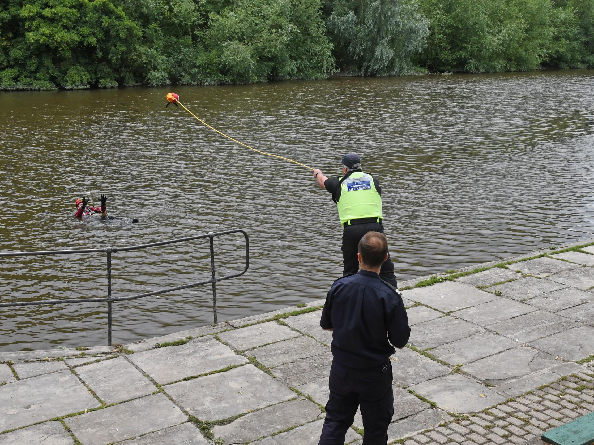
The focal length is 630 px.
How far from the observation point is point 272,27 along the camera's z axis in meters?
46.5

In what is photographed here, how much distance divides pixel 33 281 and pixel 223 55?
3598cm

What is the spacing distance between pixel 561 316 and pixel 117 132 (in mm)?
19807

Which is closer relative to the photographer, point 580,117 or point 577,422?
point 577,422

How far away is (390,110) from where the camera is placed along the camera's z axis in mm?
30681

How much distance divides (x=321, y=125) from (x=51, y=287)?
17693 mm

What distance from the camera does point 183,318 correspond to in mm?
8773

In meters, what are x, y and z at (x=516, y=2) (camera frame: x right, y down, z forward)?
(21.75, -21.82, 62.58)

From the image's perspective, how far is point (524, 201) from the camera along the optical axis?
14.7 metres

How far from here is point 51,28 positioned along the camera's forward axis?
130 ft

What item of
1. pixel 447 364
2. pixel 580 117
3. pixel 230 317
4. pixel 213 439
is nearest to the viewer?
pixel 213 439

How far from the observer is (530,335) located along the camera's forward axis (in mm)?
7292

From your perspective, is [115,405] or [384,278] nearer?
[115,405]

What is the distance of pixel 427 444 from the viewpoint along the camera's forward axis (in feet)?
16.8

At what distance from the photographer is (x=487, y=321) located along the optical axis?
772 centimetres

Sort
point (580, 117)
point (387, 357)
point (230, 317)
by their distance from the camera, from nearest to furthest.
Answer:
point (387, 357) < point (230, 317) < point (580, 117)

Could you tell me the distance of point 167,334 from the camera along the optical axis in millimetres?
7871

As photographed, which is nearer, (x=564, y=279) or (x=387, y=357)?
(x=387, y=357)

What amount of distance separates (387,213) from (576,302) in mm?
5812

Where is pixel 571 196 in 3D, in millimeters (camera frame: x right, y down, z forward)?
(6637, -639, 15262)

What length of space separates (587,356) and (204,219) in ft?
27.6

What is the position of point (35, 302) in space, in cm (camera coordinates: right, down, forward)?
(-295, 90, 708)

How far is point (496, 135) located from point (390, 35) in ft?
96.1
